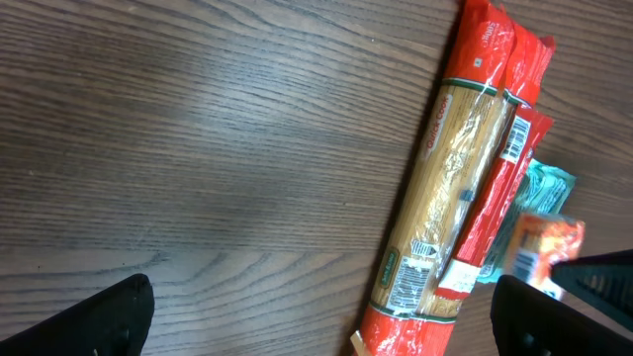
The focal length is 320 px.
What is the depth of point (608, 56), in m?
0.31
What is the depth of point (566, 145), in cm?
32.0
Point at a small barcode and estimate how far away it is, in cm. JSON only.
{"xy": [517, 137], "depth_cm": 23.5}
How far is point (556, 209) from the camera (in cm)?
29.3
